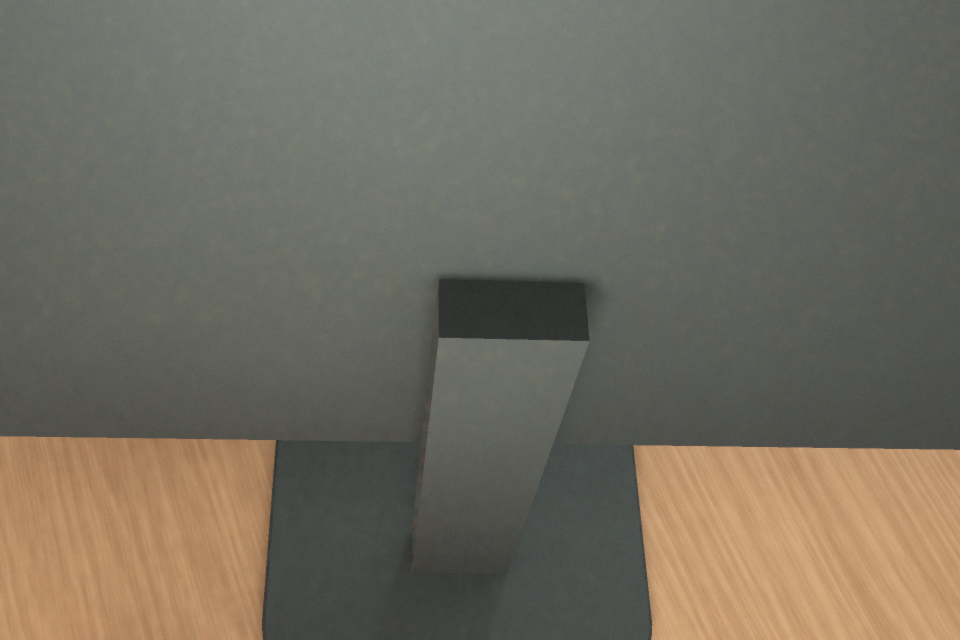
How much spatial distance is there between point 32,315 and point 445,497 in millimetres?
207

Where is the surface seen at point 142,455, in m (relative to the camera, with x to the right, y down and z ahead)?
(-0.203, 0.081, 0.654)

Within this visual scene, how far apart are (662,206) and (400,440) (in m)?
0.212

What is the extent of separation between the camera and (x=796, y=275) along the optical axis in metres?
0.411

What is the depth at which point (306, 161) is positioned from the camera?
346 mm

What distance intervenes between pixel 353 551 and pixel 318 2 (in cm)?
40.1

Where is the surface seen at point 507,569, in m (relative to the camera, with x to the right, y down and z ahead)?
(0.016, 0.142, 0.621)

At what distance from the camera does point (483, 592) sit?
0.620 m

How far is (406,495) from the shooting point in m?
0.646

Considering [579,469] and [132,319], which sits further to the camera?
[579,469]

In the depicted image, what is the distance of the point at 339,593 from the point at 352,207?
0.313m

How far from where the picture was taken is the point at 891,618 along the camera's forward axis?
25.36 inches

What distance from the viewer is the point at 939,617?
0.647 metres

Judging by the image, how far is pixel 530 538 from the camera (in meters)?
0.639

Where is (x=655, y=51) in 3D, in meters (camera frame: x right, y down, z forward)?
(0.050, -0.076, 0.308)

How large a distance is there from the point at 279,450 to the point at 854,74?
433mm

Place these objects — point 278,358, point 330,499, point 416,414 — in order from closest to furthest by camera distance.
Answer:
1. point 278,358
2. point 416,414
3. point 330,499

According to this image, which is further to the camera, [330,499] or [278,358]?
[330,499]

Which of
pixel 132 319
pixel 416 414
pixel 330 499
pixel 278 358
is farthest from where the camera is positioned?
pixel 330 499

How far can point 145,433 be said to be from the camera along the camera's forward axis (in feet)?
1.691

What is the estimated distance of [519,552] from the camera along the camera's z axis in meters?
0.634

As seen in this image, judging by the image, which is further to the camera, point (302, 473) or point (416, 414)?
point (302, 473)

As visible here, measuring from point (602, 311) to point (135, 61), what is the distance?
20.3 cm
